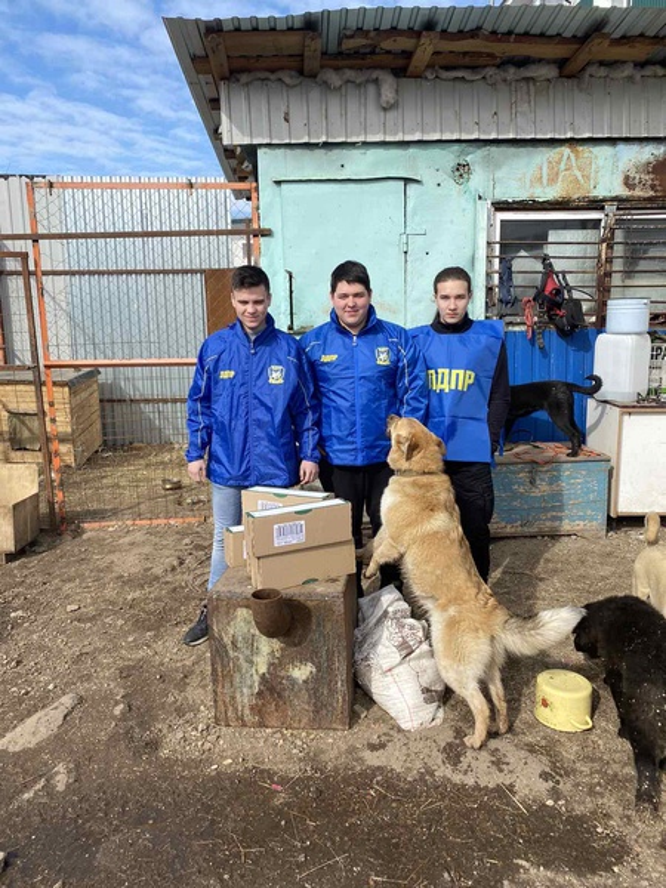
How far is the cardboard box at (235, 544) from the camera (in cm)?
326.4
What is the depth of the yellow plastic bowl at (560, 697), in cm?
297.3
